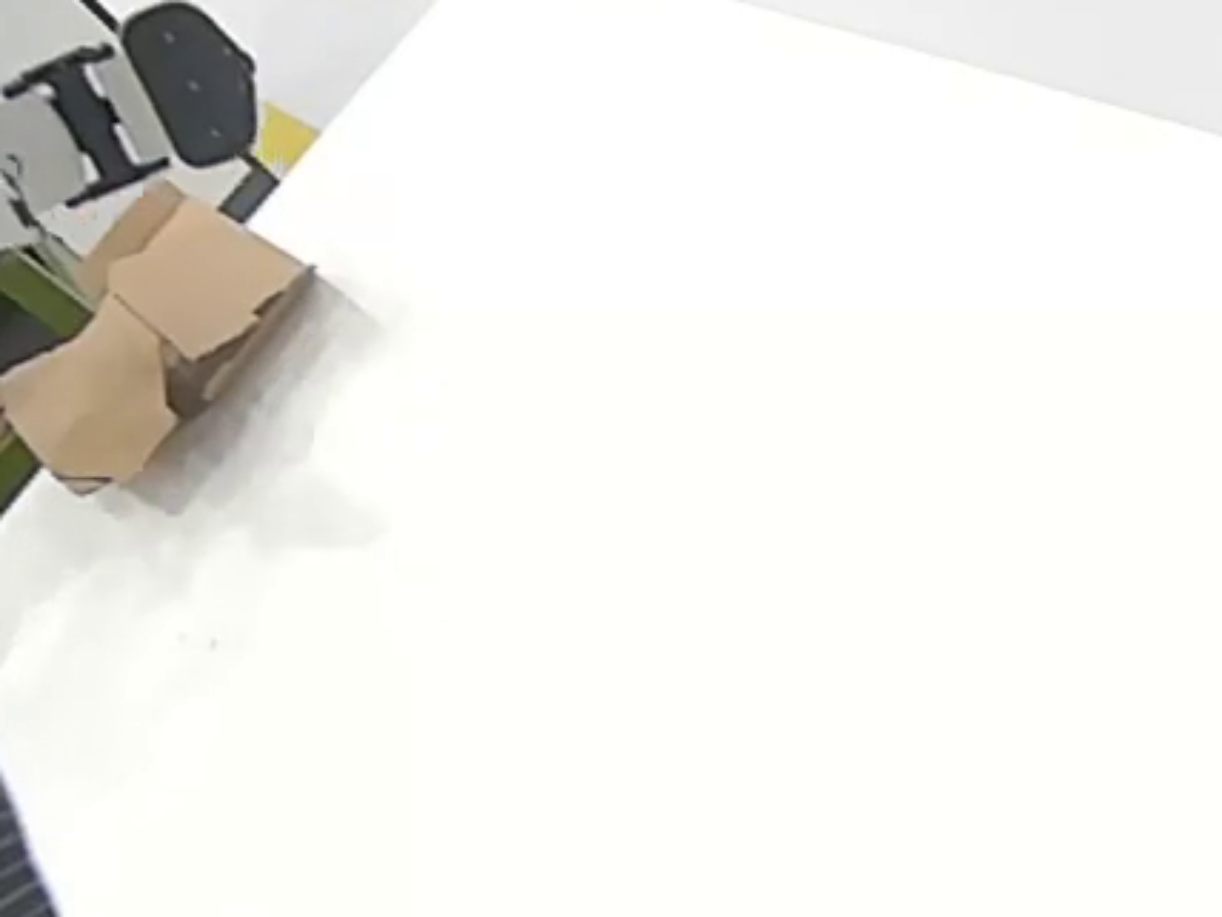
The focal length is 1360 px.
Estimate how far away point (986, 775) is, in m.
0.357
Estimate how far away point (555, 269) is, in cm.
55.9
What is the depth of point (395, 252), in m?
0.628
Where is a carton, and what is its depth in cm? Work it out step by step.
Pixel: (181, 292)
Opposite edges: (42, 465), (232, 223)
Apparent size = √((232 - 42)² + (465 - 223)²) = 308 px
True size ≈ 14.0 cm
Depth = focal length × true size / apparent size = 1360 × 14.0 / 308 = 61.8 cm
